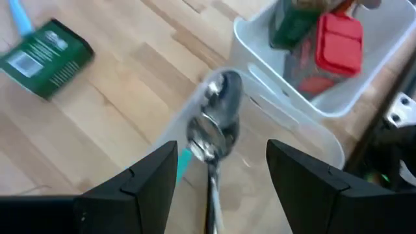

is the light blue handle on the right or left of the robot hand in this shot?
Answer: left
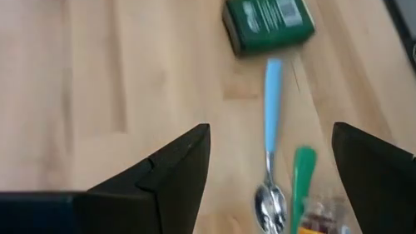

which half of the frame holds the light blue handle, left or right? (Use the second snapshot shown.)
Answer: right
